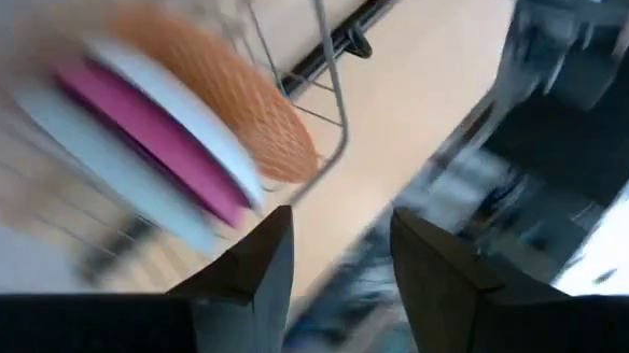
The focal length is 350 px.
The along-axis distance from the fingertips to the white plate at column 93, row 144 works out to 10 cm.
The along-axis distance from the fingertips to the pink plate at column 102, row 90 works out to 12 cm.
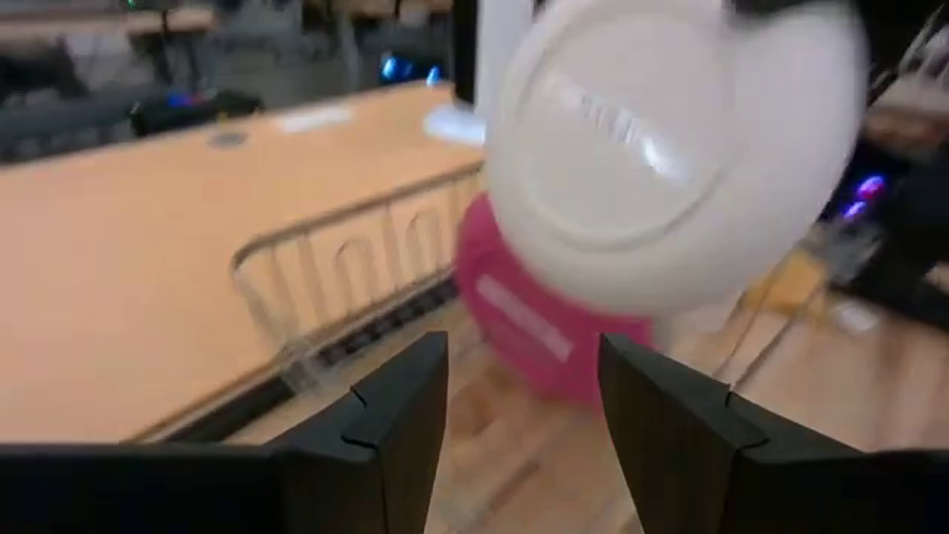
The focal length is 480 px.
The along-axis distance from the fingertips to the white plate at column 673, row 125 works out to 12 cm.
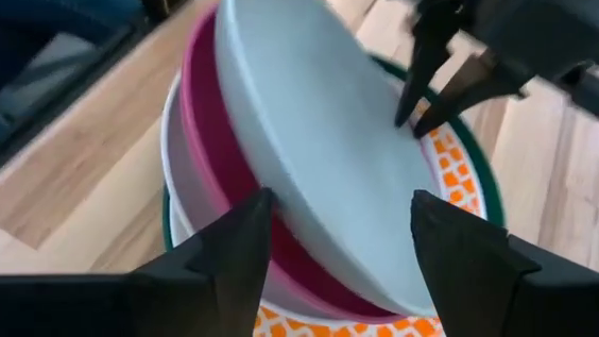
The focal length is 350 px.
The along-axis distance from the fingertips to the orange-patterned plate at column 456, row 156 works out to 16 cm.
